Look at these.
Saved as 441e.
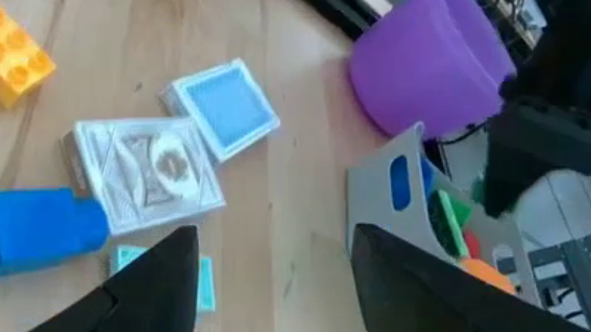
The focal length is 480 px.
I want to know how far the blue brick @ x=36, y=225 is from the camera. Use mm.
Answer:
197 mm.
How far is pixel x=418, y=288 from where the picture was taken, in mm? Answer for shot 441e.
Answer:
78 mm.
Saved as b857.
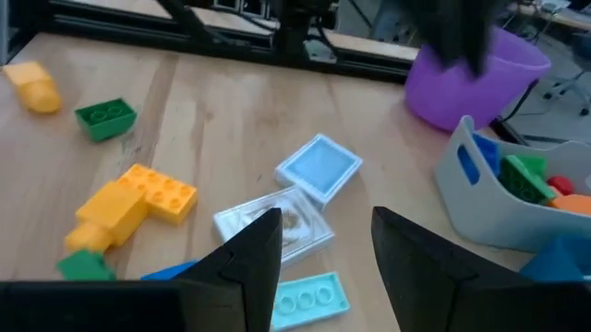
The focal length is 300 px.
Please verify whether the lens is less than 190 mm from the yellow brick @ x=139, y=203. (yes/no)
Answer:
No.
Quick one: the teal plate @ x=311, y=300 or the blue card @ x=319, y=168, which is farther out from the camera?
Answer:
The blue card.
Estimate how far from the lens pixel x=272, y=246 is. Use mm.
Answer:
84 mm.
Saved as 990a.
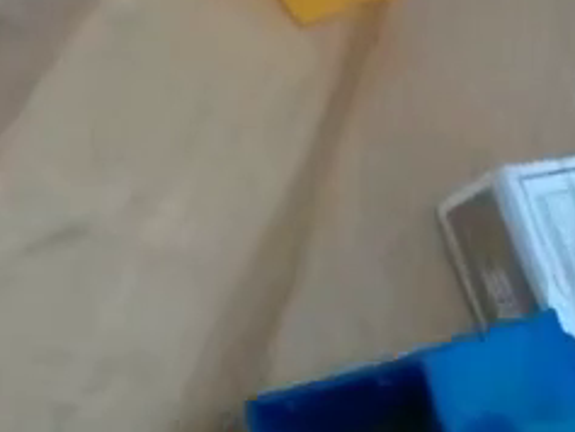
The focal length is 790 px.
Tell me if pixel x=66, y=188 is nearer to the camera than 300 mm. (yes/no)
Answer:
Yes.
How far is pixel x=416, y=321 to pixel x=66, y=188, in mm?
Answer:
63 mm.
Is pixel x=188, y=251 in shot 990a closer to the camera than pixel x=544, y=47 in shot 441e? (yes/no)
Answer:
Yes.
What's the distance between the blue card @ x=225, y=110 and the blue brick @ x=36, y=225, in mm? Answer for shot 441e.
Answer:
178 mm.
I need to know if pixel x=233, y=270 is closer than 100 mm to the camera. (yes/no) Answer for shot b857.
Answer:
Yes.
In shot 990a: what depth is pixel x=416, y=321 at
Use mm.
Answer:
143 mm.
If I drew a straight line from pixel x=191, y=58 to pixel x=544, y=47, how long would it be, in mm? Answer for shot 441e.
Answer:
243 mm.
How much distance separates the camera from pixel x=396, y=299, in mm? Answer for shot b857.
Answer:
85 mm.
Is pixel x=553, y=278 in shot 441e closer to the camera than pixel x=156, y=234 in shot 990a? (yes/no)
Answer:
No.
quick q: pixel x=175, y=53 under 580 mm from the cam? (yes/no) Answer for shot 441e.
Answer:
Yes.
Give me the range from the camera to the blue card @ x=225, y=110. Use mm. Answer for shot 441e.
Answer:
350 mm.
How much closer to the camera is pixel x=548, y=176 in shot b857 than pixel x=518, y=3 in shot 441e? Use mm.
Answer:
2229 mm.
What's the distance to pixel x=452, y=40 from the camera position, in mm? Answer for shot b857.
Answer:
217 mm.
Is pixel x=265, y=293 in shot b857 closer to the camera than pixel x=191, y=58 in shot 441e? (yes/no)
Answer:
Yes.
